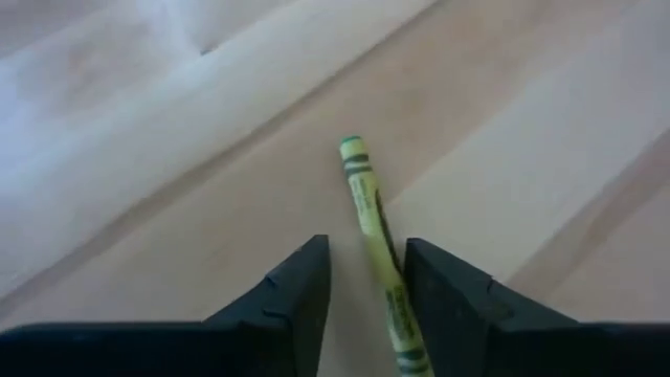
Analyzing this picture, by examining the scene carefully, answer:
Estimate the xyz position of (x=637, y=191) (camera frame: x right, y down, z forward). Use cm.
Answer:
(7.5, 0.0, 8.4)

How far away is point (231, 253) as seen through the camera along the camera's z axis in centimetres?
8.1

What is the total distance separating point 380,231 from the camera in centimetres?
8.3

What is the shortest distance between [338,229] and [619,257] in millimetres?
68

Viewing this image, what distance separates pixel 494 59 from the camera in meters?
0.092

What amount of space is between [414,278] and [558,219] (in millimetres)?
39

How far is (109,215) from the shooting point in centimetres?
8.7

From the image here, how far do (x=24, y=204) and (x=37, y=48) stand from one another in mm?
46

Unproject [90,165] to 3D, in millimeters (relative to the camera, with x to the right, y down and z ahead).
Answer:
(-66, -7, 90)

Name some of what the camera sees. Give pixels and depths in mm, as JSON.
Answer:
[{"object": "yellow-green crayon", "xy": [369, 221], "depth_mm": 83}]

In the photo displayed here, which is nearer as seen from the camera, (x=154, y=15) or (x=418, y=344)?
(x=418, y=344)

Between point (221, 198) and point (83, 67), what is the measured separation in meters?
0.059

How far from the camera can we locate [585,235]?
8.2 centimetres

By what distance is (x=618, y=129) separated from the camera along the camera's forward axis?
0.088m

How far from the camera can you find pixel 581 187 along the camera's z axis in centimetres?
8.5

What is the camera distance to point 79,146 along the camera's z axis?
0.091 m
